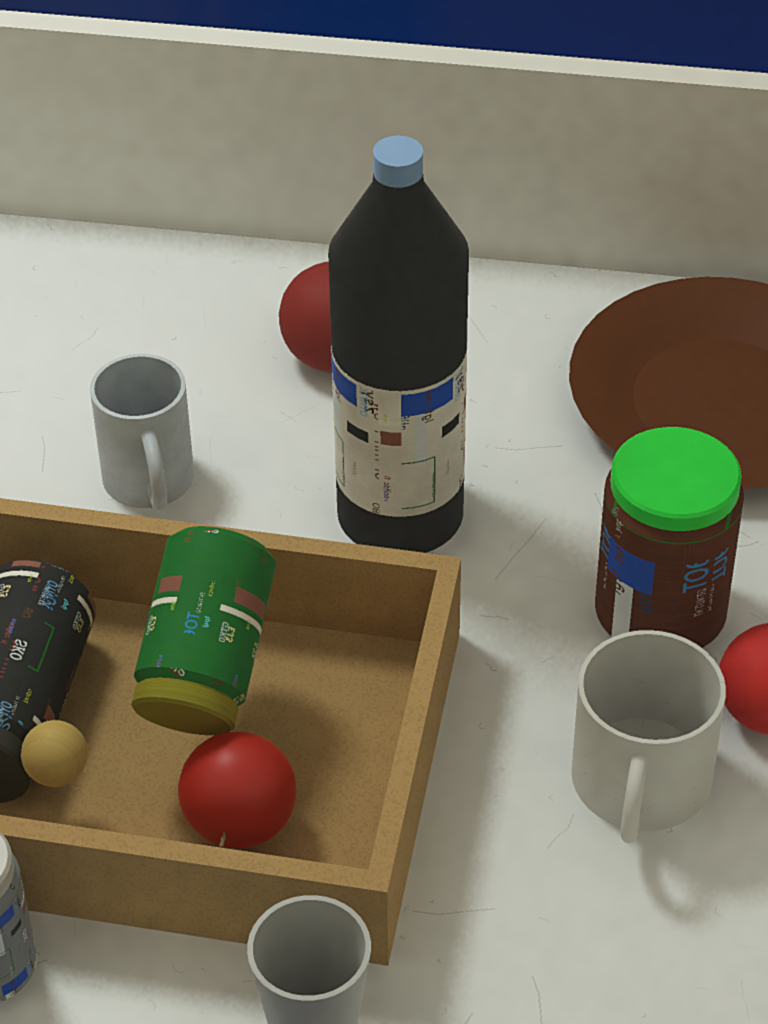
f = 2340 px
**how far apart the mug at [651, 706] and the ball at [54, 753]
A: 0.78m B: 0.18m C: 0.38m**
C

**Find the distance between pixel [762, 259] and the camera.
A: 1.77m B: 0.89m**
A

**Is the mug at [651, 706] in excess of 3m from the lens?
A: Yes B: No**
B

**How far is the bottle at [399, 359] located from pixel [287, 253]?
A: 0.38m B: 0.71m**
A

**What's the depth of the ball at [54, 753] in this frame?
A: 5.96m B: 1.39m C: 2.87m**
B

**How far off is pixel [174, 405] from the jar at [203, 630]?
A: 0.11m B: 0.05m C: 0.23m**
C

